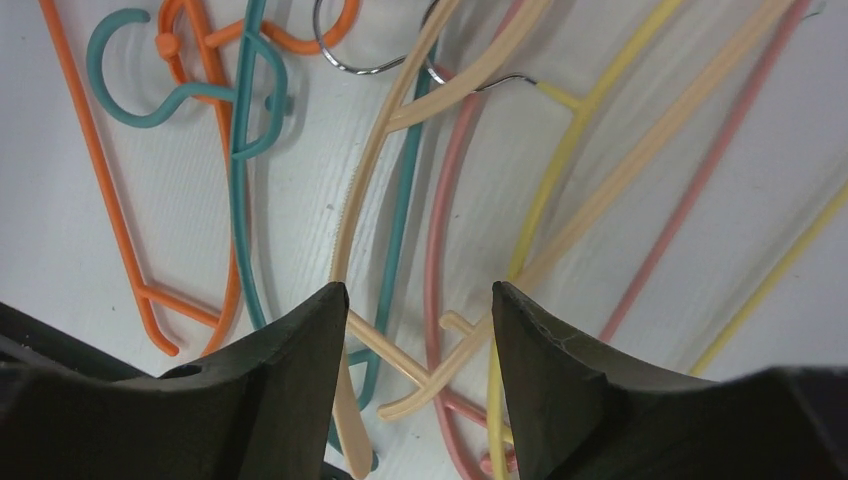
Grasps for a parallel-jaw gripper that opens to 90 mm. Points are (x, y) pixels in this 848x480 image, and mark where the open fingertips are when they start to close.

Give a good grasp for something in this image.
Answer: [[424, 271], [438, 423]]

